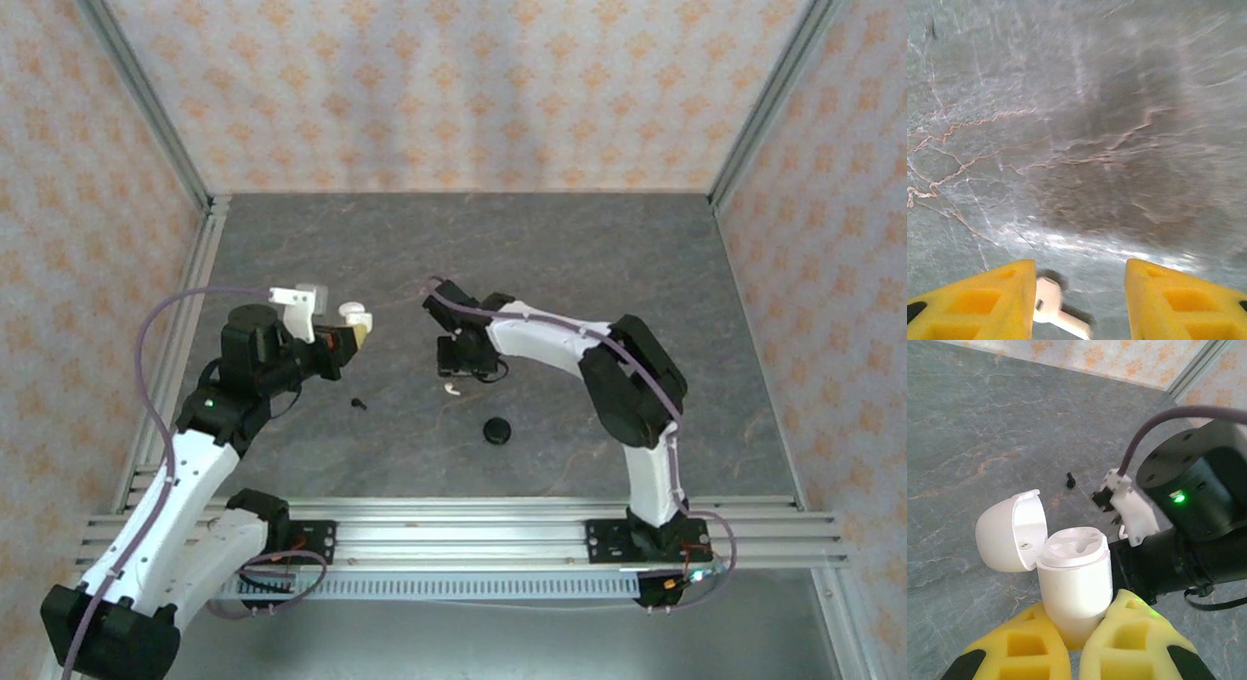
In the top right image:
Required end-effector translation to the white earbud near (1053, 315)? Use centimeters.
left by 1.2 cm, then down by 3.4 cm, then forward by 0.8 cm
